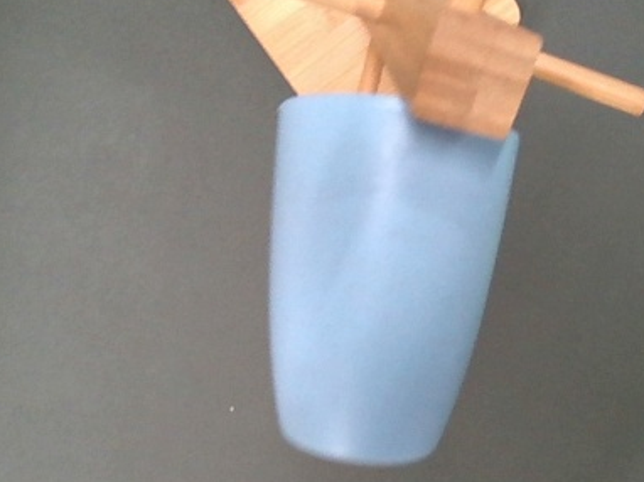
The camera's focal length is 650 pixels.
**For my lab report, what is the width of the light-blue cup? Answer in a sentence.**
The width of the light-blue cup is 2.7 inches.

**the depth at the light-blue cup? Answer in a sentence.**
The light-blue cup is at a depth of 7.2 inches.

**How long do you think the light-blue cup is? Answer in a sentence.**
Physically, the light-blue cup is about 4.1 inches in length.

